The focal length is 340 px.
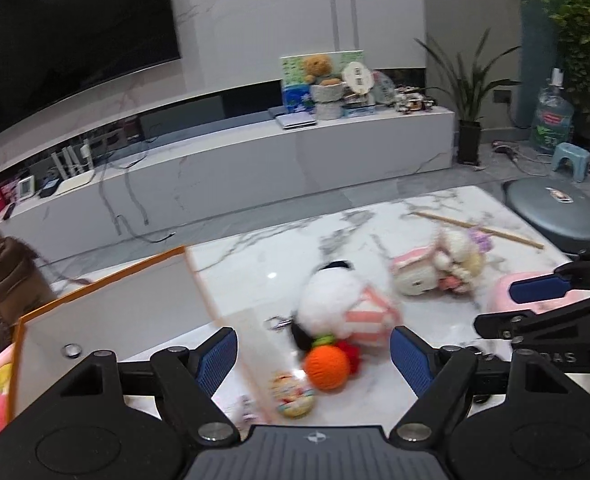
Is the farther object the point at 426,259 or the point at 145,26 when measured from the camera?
the point at 145,26

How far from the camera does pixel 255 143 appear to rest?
1321mm

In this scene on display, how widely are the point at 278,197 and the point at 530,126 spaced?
184.0 cm

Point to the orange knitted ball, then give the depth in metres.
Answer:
[327,367], 0.285 metres

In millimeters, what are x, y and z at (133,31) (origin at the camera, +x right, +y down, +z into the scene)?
(-672, -852, 1072)

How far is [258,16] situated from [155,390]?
1.56m

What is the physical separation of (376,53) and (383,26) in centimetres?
15.3

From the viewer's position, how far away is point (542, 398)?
0.06 meters

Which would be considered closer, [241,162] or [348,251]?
[348,251]

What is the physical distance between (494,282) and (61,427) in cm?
45.4

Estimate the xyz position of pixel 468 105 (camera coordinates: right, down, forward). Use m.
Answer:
(0.881, -0.708, 1.485)

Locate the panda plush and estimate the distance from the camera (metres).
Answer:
(340, 307), 0.308 metres

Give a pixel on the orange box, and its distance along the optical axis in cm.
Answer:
[105,299], 31.0 cm

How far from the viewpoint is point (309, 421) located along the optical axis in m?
0.28

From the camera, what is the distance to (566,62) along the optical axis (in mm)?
1482

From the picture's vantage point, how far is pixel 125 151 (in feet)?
4.59

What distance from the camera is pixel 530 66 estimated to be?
1571 mm

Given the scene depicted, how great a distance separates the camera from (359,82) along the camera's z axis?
142.1cm

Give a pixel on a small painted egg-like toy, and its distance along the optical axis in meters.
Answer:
[292,394], 0.285 meters

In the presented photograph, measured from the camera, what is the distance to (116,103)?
4.268 ft

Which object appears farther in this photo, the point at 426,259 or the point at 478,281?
the point at 478,281
